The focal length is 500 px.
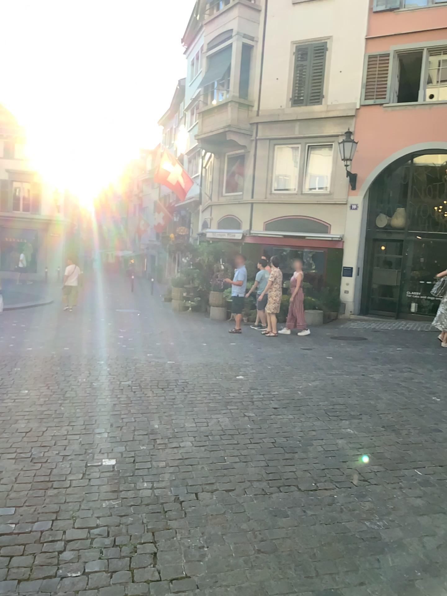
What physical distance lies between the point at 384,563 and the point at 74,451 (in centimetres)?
221

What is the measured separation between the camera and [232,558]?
7.60 ft

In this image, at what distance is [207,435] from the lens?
402cm

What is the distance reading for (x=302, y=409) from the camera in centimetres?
481

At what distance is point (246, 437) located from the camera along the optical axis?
4000 mm

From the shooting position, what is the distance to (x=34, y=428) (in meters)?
4.02

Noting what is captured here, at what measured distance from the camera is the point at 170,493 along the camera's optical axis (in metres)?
2.98

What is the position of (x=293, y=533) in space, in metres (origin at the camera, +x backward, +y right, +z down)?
(-2.56, 0.36, 1.24)

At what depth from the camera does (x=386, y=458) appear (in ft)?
12.0

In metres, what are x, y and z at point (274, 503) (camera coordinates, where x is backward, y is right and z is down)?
(-2.90, 0.30, 1.23)

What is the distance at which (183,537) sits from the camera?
2492mm

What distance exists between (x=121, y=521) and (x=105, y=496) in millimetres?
322

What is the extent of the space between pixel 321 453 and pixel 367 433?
72 cm

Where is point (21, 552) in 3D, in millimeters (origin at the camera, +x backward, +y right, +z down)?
(-2344, -947, 1222)

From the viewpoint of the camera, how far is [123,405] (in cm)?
470
